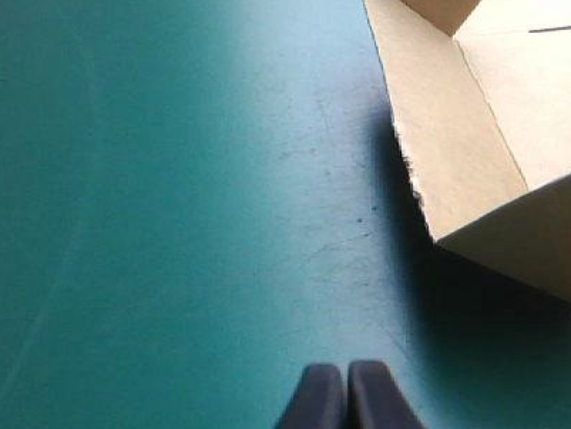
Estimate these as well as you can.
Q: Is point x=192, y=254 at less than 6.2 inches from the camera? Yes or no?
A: no
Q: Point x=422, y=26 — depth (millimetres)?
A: 481 millimetres
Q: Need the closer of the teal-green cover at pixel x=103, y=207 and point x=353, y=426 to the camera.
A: point x=353, y=426
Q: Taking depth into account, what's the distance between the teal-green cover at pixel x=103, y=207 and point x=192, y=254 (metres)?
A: 0.072 metres
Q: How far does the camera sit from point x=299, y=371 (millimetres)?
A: 324 millimetres
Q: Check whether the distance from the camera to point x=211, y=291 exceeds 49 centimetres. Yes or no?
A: no
